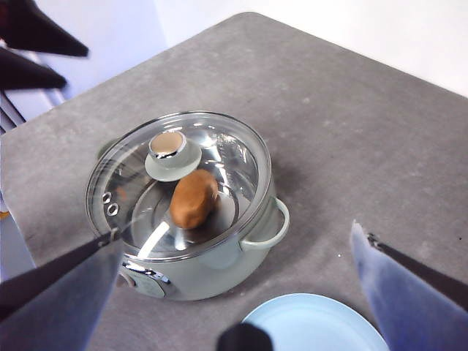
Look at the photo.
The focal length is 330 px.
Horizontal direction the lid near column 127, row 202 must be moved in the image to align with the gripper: right.
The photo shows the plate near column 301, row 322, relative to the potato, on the right.
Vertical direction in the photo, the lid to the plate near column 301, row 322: down.
